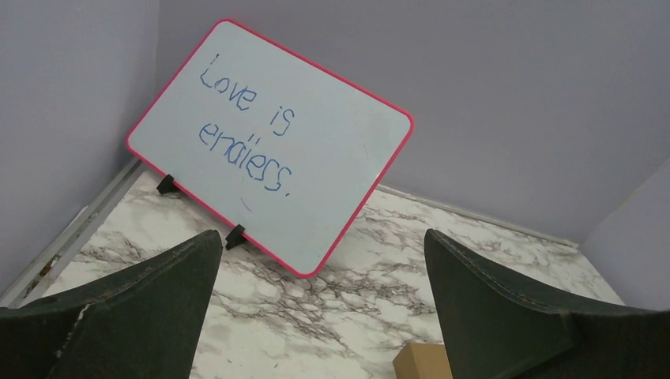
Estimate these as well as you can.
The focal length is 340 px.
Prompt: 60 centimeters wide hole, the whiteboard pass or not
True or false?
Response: True

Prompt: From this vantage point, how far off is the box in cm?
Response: 42.1 centimeters

